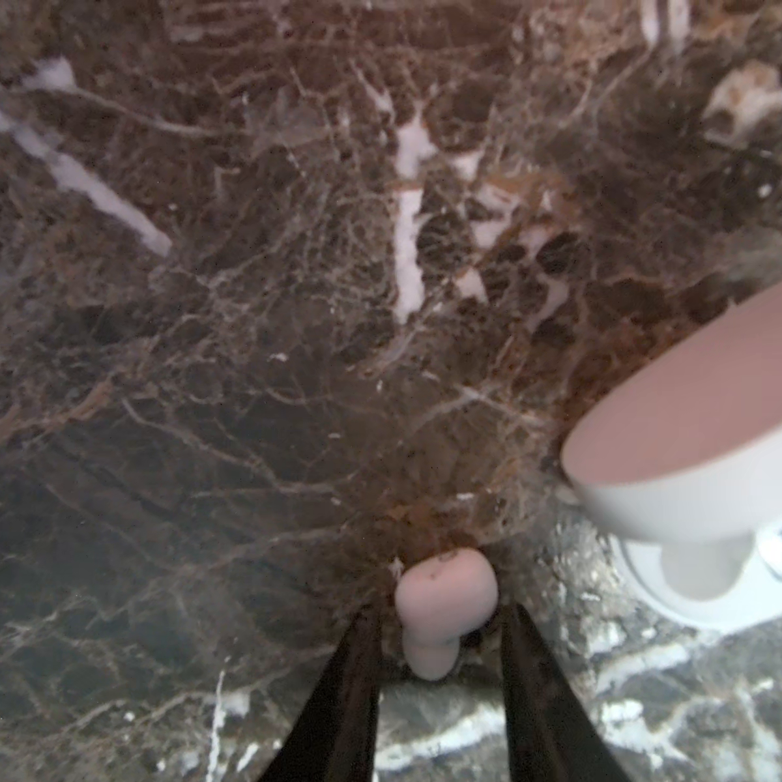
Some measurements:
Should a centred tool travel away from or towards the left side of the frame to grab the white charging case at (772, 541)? Away from
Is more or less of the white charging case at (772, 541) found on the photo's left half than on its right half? Less
